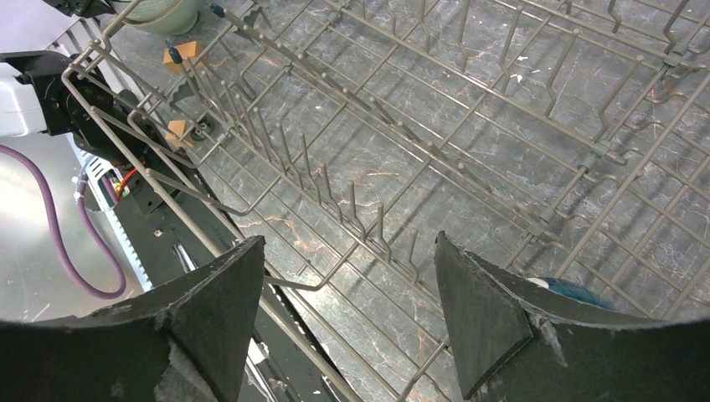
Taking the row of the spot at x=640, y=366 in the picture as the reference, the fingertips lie above it.
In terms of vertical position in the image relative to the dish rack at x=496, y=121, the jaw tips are further down.
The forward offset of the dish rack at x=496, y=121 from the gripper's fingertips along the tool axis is 21.5 cm.
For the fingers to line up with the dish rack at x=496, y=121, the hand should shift 14.8 cm to the right.
